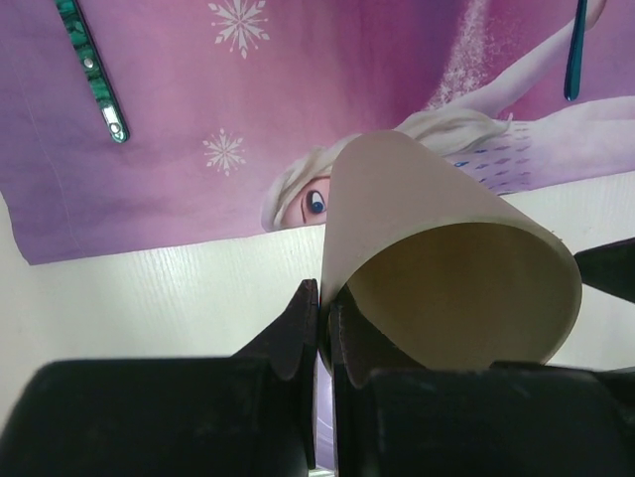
front-most of point (407, 48), point (320, 211)	point (407, 48)
front-most of point (29, 49), point (24, 224)	point (29, 49)
point (323, 199) range from camera (millimeters)	325
point (310, 164) camera depth (millimeters)	314
point (282, 274) depth (from camera) (millimeters)	353
